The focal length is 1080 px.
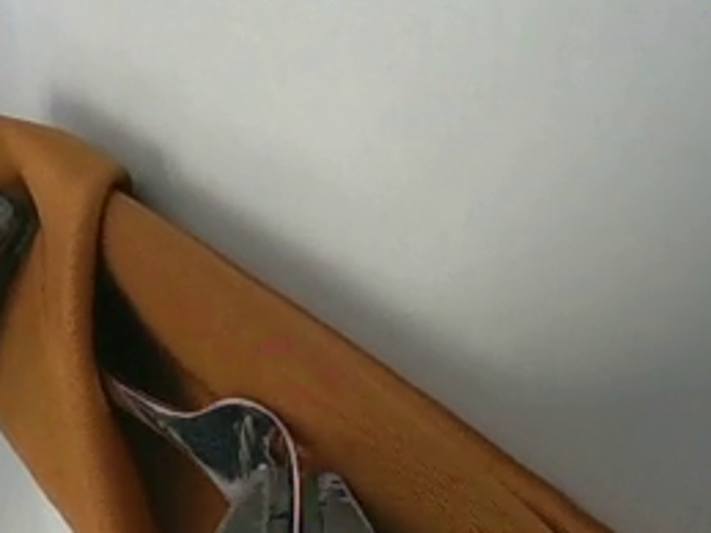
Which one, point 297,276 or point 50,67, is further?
point 50,67

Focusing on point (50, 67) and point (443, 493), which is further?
point (50, 67)

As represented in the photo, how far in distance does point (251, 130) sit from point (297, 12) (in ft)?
0.08

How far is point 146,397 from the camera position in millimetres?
201

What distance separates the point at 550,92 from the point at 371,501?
0.06m

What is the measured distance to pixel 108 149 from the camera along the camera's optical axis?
10.21 inches

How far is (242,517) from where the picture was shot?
0.12 meters

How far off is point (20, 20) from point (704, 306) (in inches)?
9.36

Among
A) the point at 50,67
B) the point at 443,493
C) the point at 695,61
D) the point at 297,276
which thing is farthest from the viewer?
the point at 50,67

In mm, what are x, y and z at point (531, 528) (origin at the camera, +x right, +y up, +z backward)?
(22, -33, -134)

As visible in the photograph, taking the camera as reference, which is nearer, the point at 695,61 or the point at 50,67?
the point at 695,61

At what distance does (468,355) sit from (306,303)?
44 mm

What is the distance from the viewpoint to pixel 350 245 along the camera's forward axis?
0.583 feet

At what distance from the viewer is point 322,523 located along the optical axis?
12.1 centimetres

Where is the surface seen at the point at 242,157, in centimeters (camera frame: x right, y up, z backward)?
(-2.1, 2.0, -20.5)

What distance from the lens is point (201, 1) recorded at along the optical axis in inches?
8.49

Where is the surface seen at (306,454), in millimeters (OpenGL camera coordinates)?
(-8, -30, -167)

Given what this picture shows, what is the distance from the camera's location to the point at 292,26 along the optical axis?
189 millimetres

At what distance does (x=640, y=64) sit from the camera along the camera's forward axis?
128mm

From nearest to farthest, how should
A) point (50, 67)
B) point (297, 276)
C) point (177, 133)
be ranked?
point (297, 276) → point (177, 133) → point (50, 67)

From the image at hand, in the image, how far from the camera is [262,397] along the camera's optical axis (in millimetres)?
176

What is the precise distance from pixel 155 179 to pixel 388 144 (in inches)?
3.35

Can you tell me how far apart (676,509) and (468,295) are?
0.04 metres
